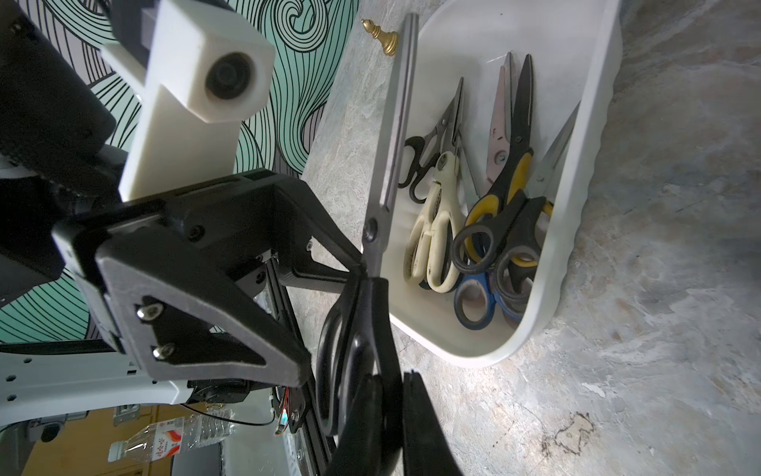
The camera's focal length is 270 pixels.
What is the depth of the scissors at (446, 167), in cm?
24.9
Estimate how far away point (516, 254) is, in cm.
17.2
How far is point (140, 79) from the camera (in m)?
0.10
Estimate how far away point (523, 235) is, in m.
0.17
